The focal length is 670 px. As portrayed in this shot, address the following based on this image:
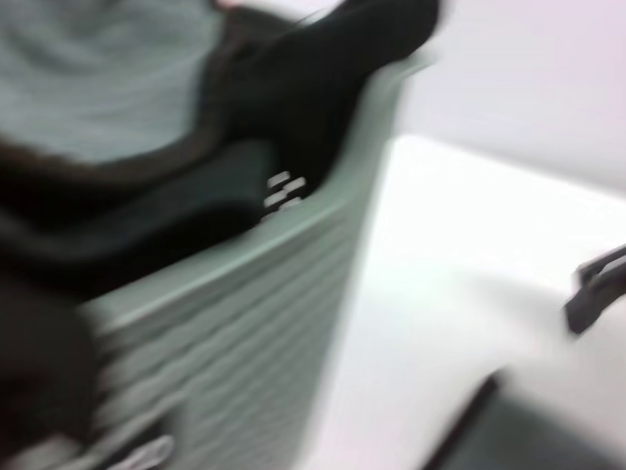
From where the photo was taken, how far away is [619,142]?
2.669ft

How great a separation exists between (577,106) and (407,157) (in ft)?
0.713

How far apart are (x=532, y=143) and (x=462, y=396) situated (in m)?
0.467

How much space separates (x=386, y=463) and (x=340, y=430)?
0.039 metres

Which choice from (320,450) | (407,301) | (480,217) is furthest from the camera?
(480,217)

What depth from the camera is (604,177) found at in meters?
0.840

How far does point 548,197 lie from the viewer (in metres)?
0.843

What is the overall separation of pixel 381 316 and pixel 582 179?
41.3 cm

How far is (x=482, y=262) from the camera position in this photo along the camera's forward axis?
0.674 meters

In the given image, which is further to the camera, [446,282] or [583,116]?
[583,116]

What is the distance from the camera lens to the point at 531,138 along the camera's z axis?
86.6cm

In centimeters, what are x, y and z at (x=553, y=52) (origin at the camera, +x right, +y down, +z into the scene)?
(28.4, -21.5, 80.6)

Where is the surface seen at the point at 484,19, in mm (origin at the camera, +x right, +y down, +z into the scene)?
(208, -262, 827)

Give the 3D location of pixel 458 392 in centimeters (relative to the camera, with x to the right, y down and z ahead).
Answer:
(10.8, 11.7, 50.3)

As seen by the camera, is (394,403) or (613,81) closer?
(394,403)

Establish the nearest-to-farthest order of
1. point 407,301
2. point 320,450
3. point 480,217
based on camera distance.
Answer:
1. point 320,450
2. point 407,301
3. point 480,217

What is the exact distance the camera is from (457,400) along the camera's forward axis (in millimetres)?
495

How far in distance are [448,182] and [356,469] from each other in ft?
1.642

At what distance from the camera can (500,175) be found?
35.25 inches

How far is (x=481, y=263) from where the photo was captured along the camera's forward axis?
67.2cm

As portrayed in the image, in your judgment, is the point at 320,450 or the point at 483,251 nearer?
the point at 320,450

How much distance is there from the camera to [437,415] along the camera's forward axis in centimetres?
47.9

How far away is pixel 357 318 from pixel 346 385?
8.6cm
